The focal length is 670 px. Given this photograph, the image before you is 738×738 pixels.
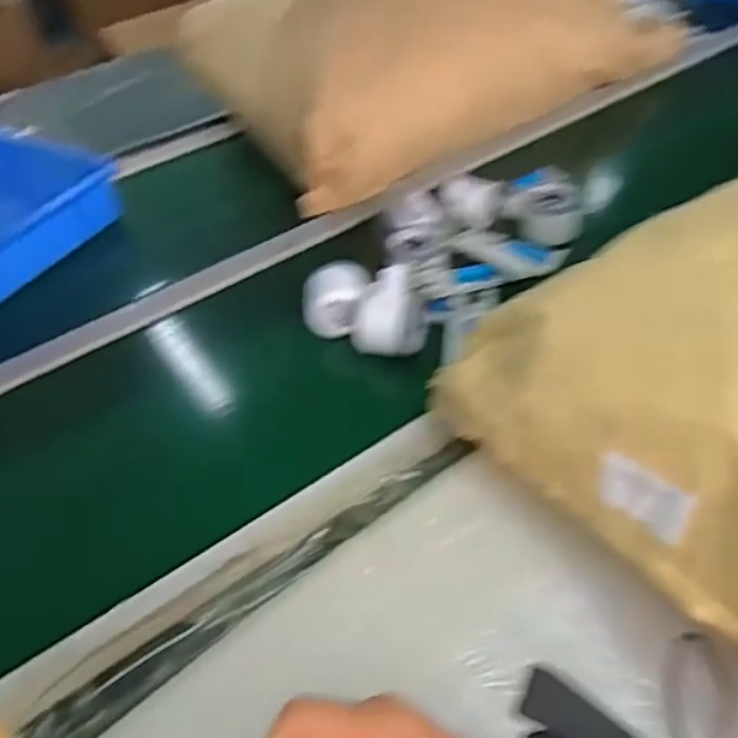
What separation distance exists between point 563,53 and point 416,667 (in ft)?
2.334

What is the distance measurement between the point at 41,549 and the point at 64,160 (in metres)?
0.656

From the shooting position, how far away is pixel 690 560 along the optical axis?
0.380 metres

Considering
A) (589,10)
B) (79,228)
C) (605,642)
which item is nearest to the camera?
(605,642)

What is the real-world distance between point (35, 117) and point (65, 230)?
40.2 cm

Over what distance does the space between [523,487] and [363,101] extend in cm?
58.8

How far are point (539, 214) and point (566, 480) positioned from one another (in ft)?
1.311

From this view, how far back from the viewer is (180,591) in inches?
19.21

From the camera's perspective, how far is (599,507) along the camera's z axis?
1.410 ft

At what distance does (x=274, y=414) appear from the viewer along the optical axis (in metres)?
0.847

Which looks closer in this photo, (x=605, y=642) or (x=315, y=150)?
(x=605, y=642)

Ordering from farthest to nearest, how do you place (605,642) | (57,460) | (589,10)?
(589,10) > (57,460) > (605,642)

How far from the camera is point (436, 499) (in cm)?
52.1

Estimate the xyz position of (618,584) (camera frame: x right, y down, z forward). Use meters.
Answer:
(0.164, 0.142, 0.427)

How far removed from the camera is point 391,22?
2.777 feet

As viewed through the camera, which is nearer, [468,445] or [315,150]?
[468,445]

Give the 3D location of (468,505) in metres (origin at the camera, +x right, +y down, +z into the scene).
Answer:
(0.077, 0.106, 0.510)

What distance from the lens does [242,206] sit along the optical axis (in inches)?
39.82

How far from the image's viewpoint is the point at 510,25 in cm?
81.2

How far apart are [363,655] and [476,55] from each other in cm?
70.8

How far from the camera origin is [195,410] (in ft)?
2.652

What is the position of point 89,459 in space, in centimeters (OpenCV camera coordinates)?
(-30.6, 10.0, 73.0)

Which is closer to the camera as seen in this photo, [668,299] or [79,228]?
[668,299]
